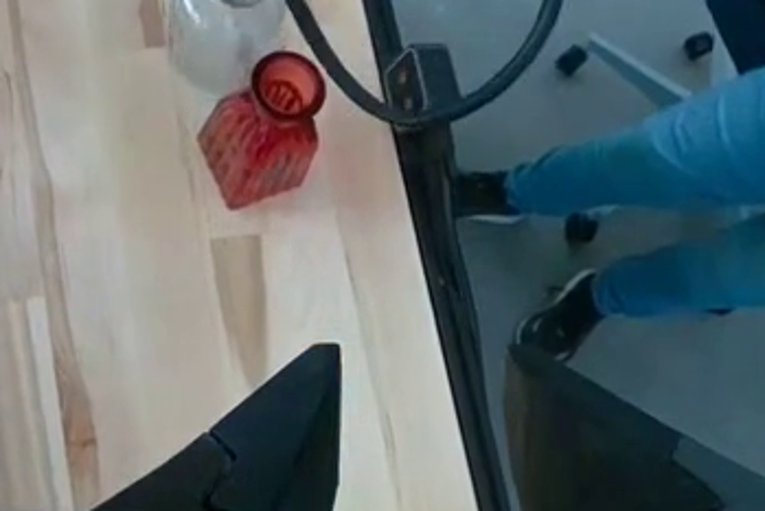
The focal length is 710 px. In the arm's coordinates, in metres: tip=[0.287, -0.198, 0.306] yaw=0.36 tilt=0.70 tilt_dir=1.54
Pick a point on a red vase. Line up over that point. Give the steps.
Red vase: at (257, 139)
Where the gripper would land: (214, 443)
Gap right in the image ≈ 0.005 m
Gap up in the image ≈ 0.155 m
Image right, in the arm's axes = (cos(yaw), sin(yaw)) = (cos(0.36), sin(0.36)) = (0.936, 0.352)
Image up, in the arm's axes = (-sin(yaw), cos(yaw)) = (-0.352, 0.936)
Move = gap right · image right + gap up · image up = 0.005 · (0.936, 0.352) + 0.155 · (-0.352, 0.936) = (-0.050, 0.147) m
Target = tip + move = (0.287, -0.198) + (-0.050, 0.147) = (0.237, -0.051) m
Length of the move = √((-0.050)² + 0.147²) = 0.155 m
Lined up before moving (within 0.02 m)? 0.155 ≥ 0.02, so no
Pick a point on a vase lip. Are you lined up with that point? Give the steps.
Vase lip: at (286, 80)
Where the gripper would land: (214, 443)
Gap right in the image ≈ 0.012 m
Gap up in the image ≈ 0.169 m
Image right, in the arm's axes = (cos(yaw), sin(yaw)) = (cos(0.36), sin(0.36)) = (0.936, 0.352)
Image up, in the arm's axes = (-sin(yaw), cos(yaw)) = (-0.352, 0.936)
Move = gap right · image right + gap up · image up = 0.012 · (0.936, 0.352) + 0.169 · (-0.352, 0.936) = (-0.048, 0.162) m
Target = tip + move = (0.287, -0.198) + (-0.048, 0.162) = (0.239, -0.036) m
Length of the move = √((-0.048)² + 0.162²) = 0.169 m
Lined up (within 0.02 m)? 0.169 ≥ 0.02, so no
